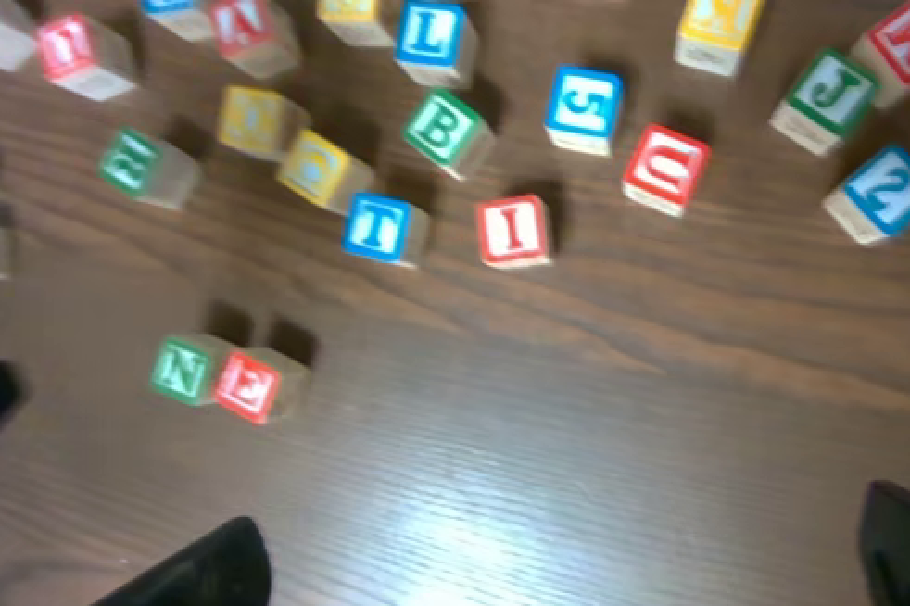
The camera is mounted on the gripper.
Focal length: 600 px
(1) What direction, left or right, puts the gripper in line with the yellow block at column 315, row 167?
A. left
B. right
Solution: A
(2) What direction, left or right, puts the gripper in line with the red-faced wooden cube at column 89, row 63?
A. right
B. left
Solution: B
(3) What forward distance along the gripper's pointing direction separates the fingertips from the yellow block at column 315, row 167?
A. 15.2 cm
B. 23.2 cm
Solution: B
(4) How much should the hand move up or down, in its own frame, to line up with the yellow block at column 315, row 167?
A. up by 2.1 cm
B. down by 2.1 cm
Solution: A
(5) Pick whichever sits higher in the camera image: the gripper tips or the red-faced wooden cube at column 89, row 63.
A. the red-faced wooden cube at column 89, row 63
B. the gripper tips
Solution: A
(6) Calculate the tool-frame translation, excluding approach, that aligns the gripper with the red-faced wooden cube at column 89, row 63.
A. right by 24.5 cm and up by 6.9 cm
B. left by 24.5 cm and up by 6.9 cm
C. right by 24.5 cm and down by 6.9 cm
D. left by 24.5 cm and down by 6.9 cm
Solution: B
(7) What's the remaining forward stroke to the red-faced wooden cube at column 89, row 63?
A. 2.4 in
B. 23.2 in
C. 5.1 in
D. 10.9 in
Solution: D
